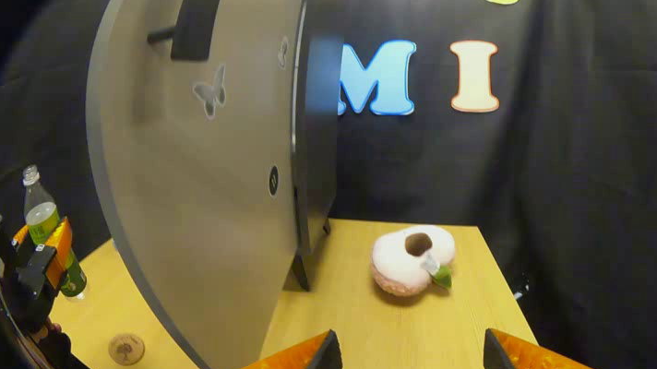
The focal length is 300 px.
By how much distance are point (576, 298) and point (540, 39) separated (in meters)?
0.977

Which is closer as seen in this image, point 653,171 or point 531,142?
point 653,171

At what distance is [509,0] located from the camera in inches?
29.09

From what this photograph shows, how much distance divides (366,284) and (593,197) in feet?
1.977

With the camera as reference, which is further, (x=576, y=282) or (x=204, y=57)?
(x=576, y=282)

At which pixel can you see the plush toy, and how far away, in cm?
(413,262), 47.9 cm

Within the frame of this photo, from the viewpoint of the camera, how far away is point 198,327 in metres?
0.188

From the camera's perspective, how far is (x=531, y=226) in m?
0.724

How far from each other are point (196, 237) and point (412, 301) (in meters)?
0.423

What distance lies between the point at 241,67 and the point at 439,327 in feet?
1.642

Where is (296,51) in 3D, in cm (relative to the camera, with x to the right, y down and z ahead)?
(-6.1, -22.7, 40.6)

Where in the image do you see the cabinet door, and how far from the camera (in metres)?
(208, 140), 0.219 metres

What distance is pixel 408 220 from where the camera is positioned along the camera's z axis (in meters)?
0.908

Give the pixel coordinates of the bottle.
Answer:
(44,226)

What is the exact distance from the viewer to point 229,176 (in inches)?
10.29

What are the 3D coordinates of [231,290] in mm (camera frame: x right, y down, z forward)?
(-98, 108, 253)

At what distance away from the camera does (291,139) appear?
449 millimetres

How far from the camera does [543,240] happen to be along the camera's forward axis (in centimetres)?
65.6

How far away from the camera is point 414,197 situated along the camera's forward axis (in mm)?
894

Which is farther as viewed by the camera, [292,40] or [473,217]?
[473,217]
